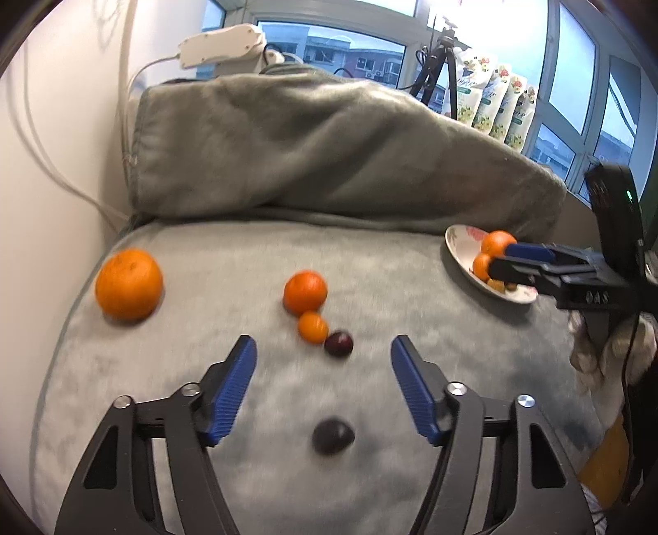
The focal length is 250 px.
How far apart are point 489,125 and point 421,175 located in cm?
35.1

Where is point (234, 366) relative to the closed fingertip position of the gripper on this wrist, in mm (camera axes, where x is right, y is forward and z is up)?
(-32, -49, 1)

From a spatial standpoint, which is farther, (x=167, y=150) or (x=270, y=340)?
(x=167, y=150)

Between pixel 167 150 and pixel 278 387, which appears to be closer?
pixel 278 387

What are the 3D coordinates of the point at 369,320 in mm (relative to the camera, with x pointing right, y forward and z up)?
(44, 240, -46)

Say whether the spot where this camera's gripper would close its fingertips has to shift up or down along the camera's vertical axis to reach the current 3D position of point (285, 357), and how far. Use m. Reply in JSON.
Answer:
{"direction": "down", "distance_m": 0.034}

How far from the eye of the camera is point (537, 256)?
0.622ft

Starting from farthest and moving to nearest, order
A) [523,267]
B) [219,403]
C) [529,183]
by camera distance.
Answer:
[529,183]
[523,267]
[219,403]

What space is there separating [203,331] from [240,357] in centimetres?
13.4

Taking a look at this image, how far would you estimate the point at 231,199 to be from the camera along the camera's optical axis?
299mm

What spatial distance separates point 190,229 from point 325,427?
11.39 inches

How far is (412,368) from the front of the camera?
0.086 meters

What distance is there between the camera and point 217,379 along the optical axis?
2.87 inches

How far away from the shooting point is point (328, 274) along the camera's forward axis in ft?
0.919

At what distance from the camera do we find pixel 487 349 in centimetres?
22.8

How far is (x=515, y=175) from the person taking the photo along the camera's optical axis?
1.109 ft

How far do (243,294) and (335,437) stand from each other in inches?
6.22

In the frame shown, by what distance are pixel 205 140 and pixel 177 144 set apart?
1.53 inches

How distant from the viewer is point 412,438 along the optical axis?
153mm

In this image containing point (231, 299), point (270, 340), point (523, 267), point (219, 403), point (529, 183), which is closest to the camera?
point (219, 403)

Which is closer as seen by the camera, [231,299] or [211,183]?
[231,299]

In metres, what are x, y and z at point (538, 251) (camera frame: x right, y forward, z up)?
(0.219, 0.188, 0.022)

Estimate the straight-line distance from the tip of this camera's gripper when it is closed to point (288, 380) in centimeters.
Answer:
7.5

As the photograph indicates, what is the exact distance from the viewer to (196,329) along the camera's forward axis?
199 millimetres

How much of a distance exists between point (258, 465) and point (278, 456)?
0.015 m

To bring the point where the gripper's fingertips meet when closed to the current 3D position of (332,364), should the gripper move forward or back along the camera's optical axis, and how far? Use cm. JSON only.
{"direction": "forward", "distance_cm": 6.8}

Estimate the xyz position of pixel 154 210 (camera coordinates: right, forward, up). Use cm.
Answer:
(-22.4, 27.3, 8.3)
